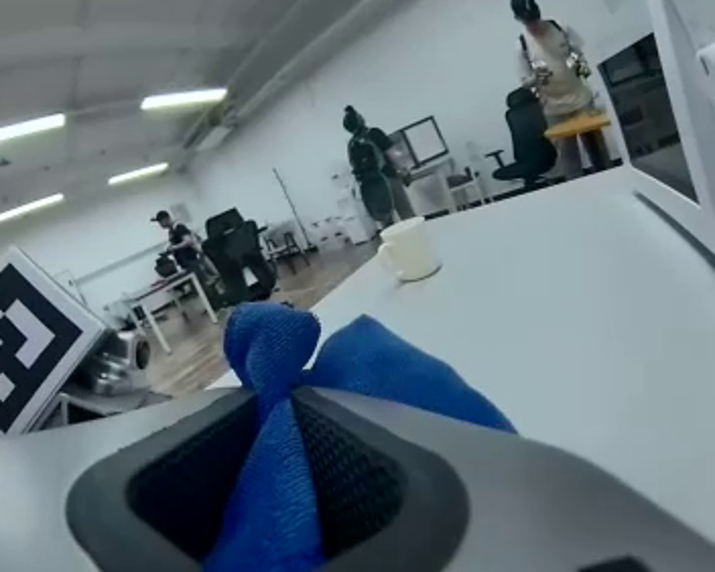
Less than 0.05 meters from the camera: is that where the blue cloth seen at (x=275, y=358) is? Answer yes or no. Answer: no
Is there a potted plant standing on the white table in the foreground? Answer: No, there isn't.
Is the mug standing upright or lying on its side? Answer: The mug is standing upright.
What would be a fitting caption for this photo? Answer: A gripper holds a blue cloth at a white table while people work in the room behind.
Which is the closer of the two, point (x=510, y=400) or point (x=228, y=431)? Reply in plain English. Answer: Of point (x=510, y=400) and point (x=228, y=431), the lower depth value goes to point (x=228, y=431).
